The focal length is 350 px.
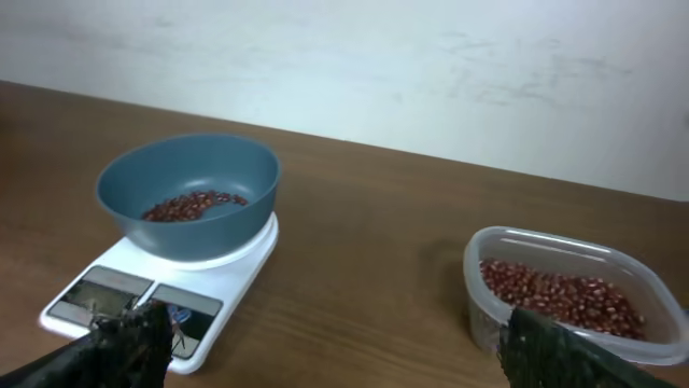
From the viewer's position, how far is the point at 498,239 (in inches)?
13.39

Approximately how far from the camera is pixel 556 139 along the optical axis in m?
0.57

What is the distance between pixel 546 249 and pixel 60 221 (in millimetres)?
550

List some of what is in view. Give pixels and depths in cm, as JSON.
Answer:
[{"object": "bowl", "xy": [188, 172], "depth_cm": 41.6}]

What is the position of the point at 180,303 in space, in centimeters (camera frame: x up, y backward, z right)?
(-9.8, -31.1, -14.4)

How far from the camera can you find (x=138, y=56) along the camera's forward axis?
0.70 m

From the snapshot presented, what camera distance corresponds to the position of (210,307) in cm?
30.9

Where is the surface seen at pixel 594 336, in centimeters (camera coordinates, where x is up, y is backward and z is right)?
(-10.0, -24.2, 17.8)

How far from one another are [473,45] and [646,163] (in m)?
0.33

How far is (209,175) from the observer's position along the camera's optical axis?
424 millimetres

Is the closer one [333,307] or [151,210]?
[333,307]

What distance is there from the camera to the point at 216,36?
63.6cm

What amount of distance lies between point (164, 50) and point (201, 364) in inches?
24.48

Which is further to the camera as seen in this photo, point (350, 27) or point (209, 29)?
point (209, 29)

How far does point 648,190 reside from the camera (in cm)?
56.6

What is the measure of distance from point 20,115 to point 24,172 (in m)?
0.26

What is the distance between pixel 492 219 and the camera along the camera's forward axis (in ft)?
1.60
